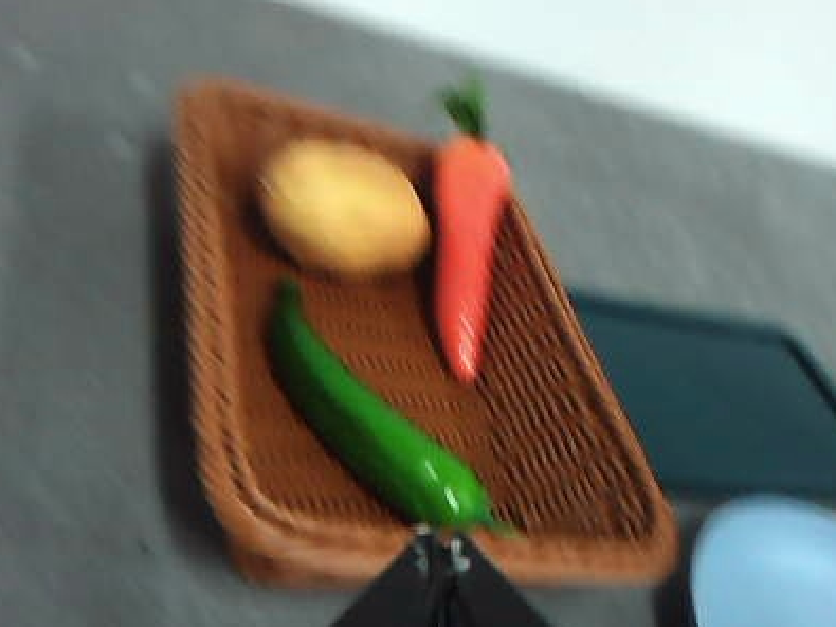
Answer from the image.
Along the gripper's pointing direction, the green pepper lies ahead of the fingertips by 235 mm.
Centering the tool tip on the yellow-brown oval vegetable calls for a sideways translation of 46 mm left.
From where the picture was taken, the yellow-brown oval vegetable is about 450 mm away.
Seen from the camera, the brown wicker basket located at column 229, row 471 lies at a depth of 305 mm.
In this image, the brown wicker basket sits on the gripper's left.
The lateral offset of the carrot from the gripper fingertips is 13 mm right.
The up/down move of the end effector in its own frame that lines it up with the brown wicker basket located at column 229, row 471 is 65 mm down.
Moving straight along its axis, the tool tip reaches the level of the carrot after 363 mm.
